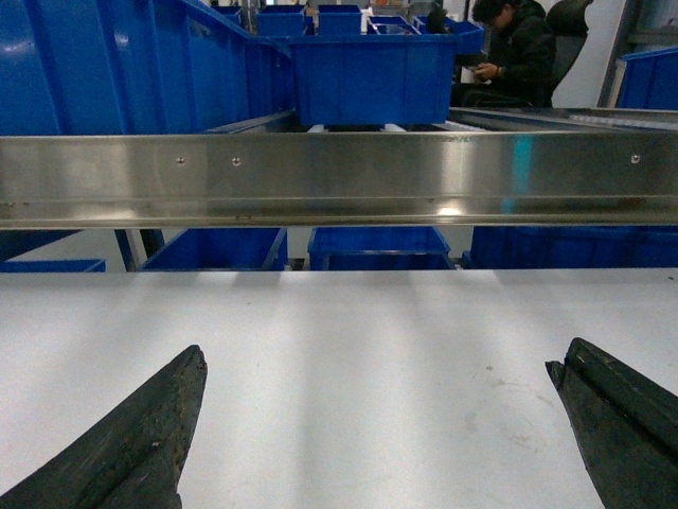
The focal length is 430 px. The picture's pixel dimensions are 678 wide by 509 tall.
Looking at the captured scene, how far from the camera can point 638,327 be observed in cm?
45.5

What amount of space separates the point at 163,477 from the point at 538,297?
49.1 centimetres

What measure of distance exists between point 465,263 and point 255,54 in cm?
67.7

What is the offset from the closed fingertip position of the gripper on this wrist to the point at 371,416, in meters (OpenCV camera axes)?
(0.008, 0.101, 0.251)

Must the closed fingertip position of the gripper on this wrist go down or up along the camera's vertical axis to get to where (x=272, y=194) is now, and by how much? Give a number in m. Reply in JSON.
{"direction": "up", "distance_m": 0.098}

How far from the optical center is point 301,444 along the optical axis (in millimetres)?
328

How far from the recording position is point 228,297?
1.627 feet

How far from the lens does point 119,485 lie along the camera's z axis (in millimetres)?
68

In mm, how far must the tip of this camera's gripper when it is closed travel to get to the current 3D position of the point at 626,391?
47

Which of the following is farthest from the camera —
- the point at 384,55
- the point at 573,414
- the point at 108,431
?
the point at 384,55

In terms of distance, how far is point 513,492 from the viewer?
0.295 meters

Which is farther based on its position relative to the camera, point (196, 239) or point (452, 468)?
point (196, 239)

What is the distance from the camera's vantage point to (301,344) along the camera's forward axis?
0.429 metres

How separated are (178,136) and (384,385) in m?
0.310

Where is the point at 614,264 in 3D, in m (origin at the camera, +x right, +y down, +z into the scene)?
(0.501, -0.002, 0.817)

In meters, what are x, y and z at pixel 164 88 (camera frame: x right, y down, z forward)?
(-0.195, -0.185, 0.447)

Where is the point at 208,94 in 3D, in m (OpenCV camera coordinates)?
(-0.201, -0.240, 0.599)

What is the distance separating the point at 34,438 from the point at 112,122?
0.297 meters

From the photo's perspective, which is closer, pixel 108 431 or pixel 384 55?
pixel 108 431

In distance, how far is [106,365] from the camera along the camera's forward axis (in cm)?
40.3

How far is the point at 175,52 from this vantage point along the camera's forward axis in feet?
1.568

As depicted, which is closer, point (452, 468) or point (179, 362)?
point (179, 362)

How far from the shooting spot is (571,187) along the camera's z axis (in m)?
0.460

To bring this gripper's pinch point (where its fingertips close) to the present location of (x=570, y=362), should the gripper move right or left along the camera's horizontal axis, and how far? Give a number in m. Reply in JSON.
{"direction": "right", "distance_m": 0.041}

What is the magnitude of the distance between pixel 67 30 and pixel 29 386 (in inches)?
12.97

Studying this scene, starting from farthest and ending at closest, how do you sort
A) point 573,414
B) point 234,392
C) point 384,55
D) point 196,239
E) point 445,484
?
point 196,239, point 384,55, point 234,392, point 445,484, point 573,414

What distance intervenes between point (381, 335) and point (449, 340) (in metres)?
0.068
